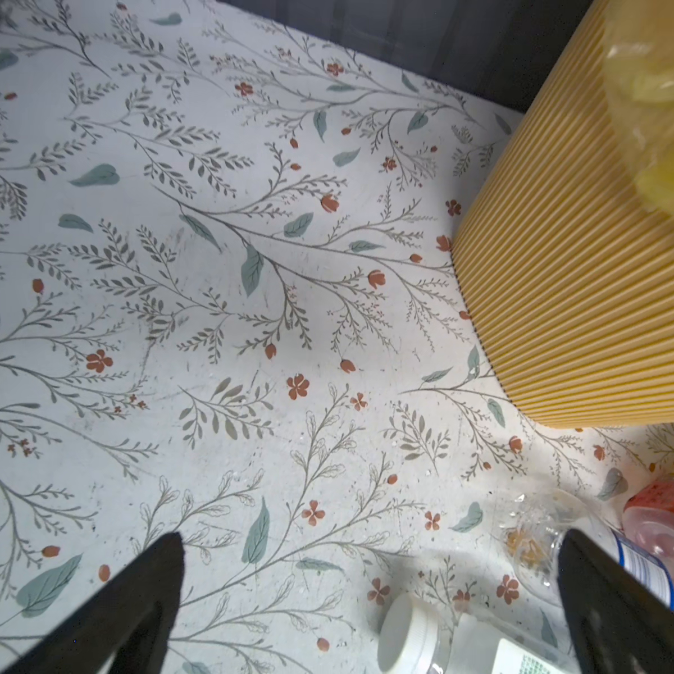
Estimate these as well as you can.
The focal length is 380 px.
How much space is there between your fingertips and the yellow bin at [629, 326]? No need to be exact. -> 17 cm
